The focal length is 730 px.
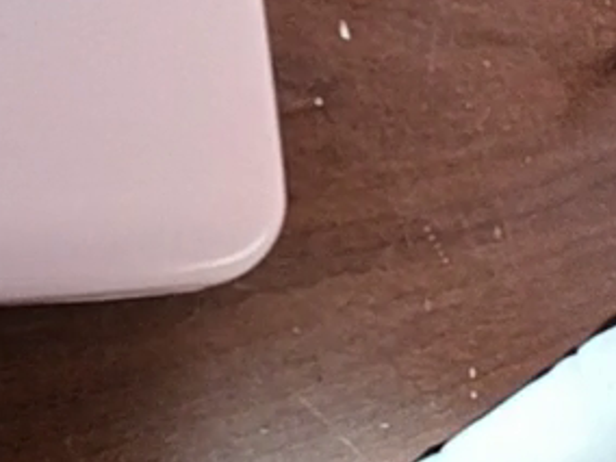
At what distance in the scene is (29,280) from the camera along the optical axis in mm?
115

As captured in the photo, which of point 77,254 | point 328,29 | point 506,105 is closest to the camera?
point 77,254

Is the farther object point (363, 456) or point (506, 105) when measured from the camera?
point (506, 105)

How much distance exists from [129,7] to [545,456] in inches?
6.25

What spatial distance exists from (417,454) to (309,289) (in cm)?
5.1

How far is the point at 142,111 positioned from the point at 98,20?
0.73 inches

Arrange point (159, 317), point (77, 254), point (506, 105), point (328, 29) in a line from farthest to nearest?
1. point (506, 105)
2. point (328, 29)
3. point (159, 317)
4. point (77, 254)

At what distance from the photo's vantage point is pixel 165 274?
12.3cm

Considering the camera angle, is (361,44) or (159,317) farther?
(361,44)

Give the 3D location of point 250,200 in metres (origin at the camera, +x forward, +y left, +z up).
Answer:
(0.128, 0.010, 0.005)

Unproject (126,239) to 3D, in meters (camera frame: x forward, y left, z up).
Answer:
(0.121, 0.031, -0.002)

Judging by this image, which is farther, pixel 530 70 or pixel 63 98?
pixel 530 70

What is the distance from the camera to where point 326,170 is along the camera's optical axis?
0.575 ft

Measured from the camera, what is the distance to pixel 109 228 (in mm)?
120

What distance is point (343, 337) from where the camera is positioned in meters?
0.172

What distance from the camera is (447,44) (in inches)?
7.71

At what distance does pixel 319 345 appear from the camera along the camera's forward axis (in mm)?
169

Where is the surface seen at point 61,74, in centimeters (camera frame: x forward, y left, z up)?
(11.9, 4.2, 2.7)

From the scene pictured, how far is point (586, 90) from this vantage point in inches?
8.52

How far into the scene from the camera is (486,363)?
188 millimetres

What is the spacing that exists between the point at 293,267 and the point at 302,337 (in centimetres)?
1.6
